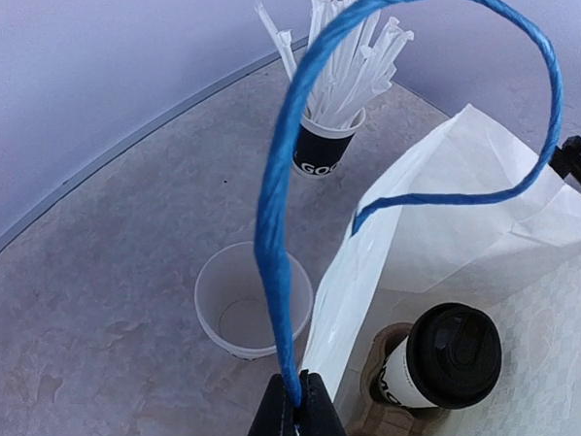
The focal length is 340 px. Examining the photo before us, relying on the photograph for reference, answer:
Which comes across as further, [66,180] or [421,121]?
[421,121]

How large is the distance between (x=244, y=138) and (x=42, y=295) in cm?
35.8

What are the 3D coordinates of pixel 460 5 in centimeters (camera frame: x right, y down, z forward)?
(33.2, -41.6, 52.5)

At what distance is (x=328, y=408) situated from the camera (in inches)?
2.83

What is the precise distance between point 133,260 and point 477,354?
0.364 meters

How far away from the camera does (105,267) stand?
365 mm

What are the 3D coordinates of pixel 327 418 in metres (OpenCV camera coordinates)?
(0.008, 0.045, 0.068)

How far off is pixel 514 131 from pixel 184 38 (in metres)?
0.672

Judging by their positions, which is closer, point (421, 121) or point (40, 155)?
point (40, 155)

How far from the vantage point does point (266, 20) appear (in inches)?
14.60

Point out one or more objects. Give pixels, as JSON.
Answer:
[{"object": "blue bag handle", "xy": [274, 207]}]

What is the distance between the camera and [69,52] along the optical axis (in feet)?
1.045

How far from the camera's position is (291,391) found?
7.7 cm

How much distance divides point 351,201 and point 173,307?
27.0 centimetres

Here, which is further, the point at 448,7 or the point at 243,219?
the point at 448,7

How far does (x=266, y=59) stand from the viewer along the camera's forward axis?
0.640 metres

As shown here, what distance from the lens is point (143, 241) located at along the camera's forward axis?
0.392 metres

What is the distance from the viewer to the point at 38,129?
34.5cm
